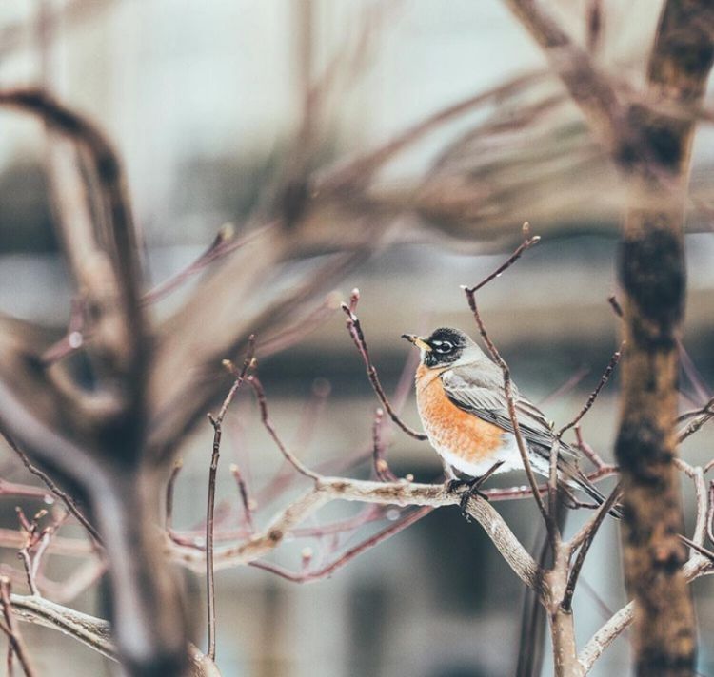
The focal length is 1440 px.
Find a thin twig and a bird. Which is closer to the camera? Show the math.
Thin twig: pixel (211, 492), depth ~ 97.1 cm
Bird: pixel (482, 416), depth ~ 130.3 cm
Compare the depths: 97.1 < 130.3
Closer: thin twig
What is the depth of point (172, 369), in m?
1.117
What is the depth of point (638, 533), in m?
0.952
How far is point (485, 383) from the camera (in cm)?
135.3
